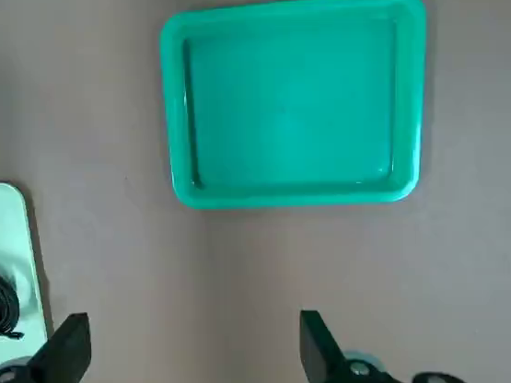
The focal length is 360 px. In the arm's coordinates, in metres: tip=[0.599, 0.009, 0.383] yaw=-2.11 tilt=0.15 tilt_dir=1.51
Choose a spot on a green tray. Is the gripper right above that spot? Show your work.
Green tray: pixel (295, 97)
Where the gripper would land: (247, 178)
Offset right in the image ≈ 0.066 m
Offset up in the image ≈ 0.115 m
Image right, in the arm's axes = (cos(yaw), sin(yaw)) = (cos(-2.11), sin(-2.11)) = (-0.513, -0.858)
Image up, in the arm's axes = (-sin(yaw), cos(yaw)) = (0.858, -0.513)
Move = offset right · image right + offset up · image up = 0.066 · (-0.513, -0.858) + 0.115 · (0.858, -0.513) = (0.065, -0.116) m
Target = tip + move = (0.599, 0.009) + (0.065, -0.116) = (0.664, -0.107) m
Length of the move = √(0.065² + (-0.116)²) = 0.133 m
Lined up (within 0.02 m)? 0.133 ≥ 0.02, so no
